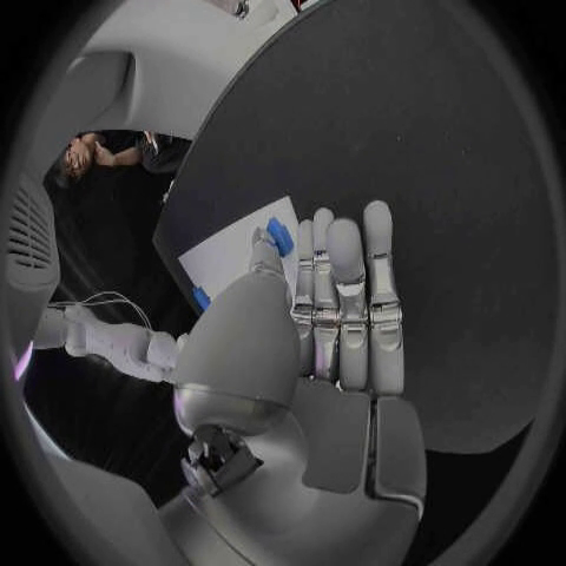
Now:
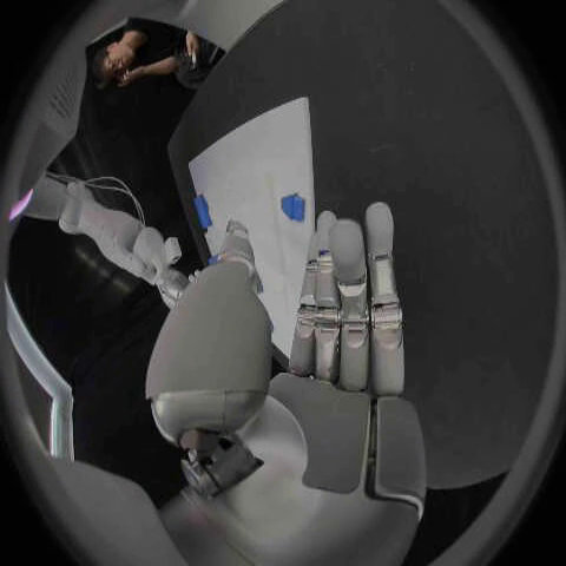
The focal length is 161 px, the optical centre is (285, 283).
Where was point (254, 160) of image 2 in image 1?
[248, 254]
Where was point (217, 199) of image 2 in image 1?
[218, 289]
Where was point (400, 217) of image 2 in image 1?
[405, 280]
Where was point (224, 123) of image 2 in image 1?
[207, 220]
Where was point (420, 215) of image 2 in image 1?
[423, 273]
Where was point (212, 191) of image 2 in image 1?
[211, 282]
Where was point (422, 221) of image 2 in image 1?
[426, 277]
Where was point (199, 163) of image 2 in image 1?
[191, 256]
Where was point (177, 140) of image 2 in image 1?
[162, 235]
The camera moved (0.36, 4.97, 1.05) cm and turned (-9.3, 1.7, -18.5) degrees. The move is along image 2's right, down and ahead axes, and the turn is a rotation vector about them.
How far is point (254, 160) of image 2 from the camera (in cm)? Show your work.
Same point in image 1: (248, 254)
Lens distortion: too large to triangulate
Estimated depth ≈ 17.9 cm
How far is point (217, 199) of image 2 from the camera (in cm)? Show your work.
Same point in image 1: (218, 289)
Lens distortion: too large to triangulate
Estimated depth ≈ 28.6 cm
